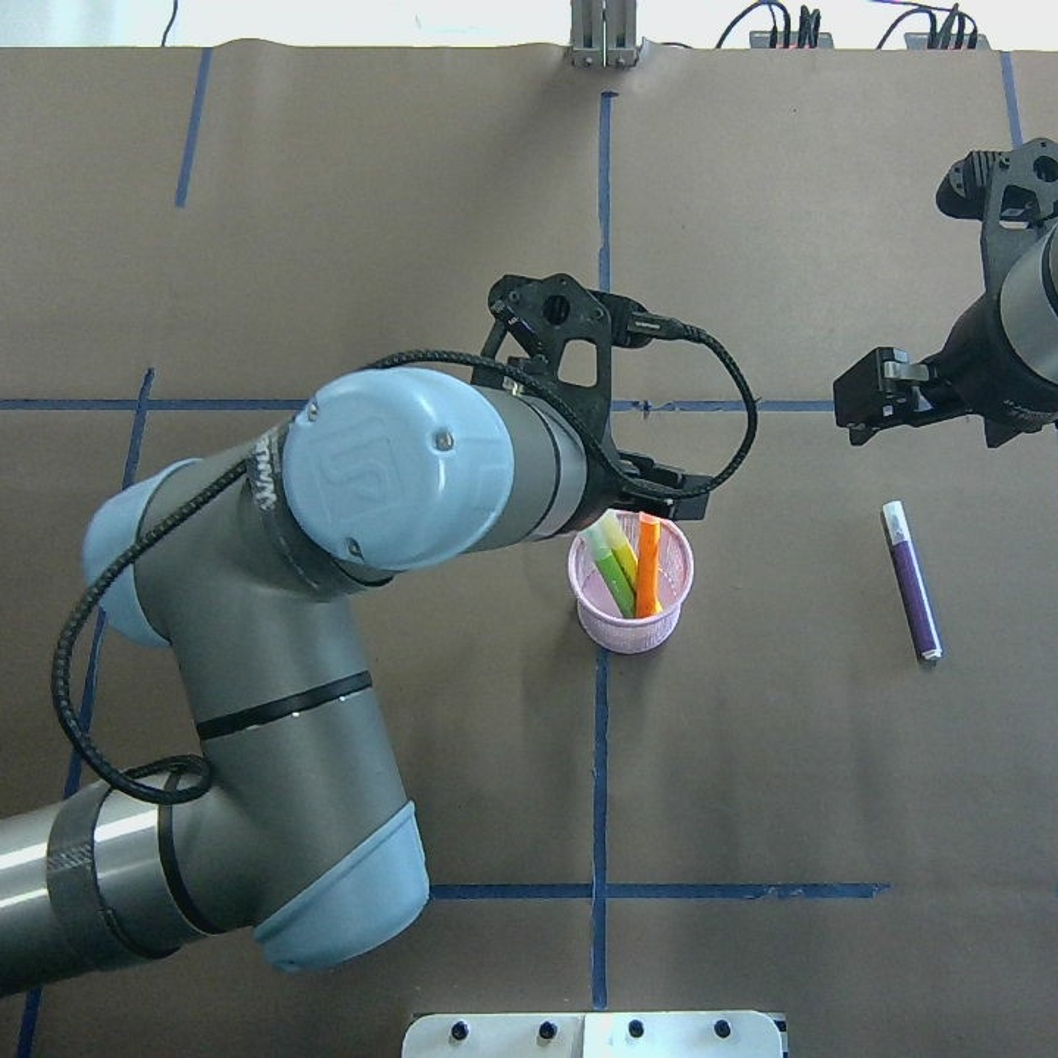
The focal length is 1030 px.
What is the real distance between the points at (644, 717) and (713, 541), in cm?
15.8
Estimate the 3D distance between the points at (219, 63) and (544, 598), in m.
0.65
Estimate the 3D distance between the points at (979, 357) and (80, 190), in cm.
86.8
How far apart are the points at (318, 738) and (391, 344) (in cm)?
56.3
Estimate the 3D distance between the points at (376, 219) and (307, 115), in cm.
14.5
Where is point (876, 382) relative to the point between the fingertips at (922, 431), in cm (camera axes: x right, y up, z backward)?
-5.4, 1.7, 10.4
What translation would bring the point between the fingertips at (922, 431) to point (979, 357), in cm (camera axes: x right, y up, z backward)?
-1.6, 2.2, 15.3
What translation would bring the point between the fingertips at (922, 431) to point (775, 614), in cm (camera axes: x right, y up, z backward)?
-7.1, -13.2, -16.8
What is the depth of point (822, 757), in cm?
79.1
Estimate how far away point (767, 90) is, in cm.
102.4
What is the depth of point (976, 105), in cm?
102.2
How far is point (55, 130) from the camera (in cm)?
99.2
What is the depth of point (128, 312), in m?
0.93
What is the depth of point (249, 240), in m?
0.95
